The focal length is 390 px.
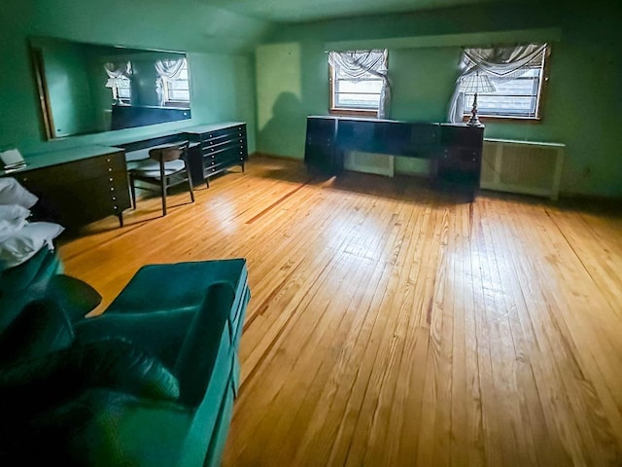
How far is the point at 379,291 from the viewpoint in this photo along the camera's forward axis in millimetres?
2715

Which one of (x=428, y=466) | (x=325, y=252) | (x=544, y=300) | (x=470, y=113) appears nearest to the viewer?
(x=428, y=466)

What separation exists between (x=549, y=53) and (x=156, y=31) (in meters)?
4.49

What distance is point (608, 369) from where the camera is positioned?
196 centimetres

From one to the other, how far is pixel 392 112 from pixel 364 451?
487 centimetres

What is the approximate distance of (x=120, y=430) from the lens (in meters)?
0.77

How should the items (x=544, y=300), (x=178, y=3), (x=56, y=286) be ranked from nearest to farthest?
(x=56, y=286)
(x=544, y=300)
(x=178, y=3)

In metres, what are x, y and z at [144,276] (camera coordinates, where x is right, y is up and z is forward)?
(-0.89, -0.23, 2.07)

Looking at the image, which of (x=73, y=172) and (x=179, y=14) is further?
(x=179, y=14)

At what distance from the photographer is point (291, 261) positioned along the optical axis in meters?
3.16

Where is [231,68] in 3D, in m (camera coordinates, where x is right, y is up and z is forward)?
(-1.25, 2.59, 6.09)

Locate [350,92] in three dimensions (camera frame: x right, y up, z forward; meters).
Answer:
(0.60, 2.15, 5.92)

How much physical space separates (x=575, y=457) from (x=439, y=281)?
1.42 metres

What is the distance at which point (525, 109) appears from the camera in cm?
480

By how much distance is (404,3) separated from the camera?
15.0ft

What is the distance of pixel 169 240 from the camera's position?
11.6 feet

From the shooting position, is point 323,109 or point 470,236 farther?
point 323,109

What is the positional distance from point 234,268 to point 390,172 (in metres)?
4.12

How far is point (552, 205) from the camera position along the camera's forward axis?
4.45 m

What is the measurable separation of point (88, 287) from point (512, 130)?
4881mm

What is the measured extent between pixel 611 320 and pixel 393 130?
348 centimetres

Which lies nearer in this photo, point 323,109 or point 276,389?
point 276,389

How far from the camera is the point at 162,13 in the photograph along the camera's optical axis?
4.09 meters
